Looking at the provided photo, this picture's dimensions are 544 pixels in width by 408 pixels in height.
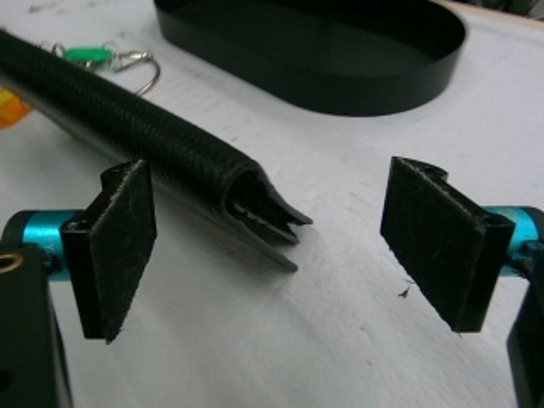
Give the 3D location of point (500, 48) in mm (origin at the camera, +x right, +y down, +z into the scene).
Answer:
(184, -126, 314)

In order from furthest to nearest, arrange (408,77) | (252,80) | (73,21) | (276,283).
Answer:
(73,21)
(252,80)
(408,77)
(276,283)

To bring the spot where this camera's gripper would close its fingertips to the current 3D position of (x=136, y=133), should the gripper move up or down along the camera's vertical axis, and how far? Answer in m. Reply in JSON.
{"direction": "up", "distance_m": 0.032}

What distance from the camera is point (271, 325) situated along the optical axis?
0.15 metres

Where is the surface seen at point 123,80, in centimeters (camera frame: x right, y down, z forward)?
(-12.4, -10.3, 29.7)

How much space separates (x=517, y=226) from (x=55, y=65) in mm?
188

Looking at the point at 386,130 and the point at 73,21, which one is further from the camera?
the point at 73,21

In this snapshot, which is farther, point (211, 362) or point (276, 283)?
point (276, 283)

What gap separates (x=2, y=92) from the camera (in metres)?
0.28

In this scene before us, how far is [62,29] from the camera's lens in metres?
0.38

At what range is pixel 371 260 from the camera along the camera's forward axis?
174 millimetres

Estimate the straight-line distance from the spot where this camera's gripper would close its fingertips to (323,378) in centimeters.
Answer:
6.7

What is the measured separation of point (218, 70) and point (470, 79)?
190 millimetres

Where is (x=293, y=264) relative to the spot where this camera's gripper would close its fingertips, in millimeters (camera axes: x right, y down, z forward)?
(11, 21, 56)

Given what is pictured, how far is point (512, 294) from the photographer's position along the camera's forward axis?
0.530ft

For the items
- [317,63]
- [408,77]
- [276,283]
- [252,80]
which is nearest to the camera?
[276,283]

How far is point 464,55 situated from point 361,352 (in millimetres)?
268

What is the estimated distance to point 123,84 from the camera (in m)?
0.29

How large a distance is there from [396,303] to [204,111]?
0.590ft

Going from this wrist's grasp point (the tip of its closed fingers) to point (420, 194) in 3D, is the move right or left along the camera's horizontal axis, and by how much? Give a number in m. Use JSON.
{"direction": "right", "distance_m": 0.038}

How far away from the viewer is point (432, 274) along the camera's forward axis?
90 mm

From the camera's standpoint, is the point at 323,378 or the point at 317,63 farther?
the point at 317,63

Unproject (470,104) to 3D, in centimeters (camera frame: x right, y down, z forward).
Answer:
(13.3, -6.7, 26.0)

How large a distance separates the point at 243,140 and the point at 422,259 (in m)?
0.16

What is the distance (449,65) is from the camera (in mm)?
249

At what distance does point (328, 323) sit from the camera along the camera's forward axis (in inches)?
6.02

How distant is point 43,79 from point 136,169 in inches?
4.37
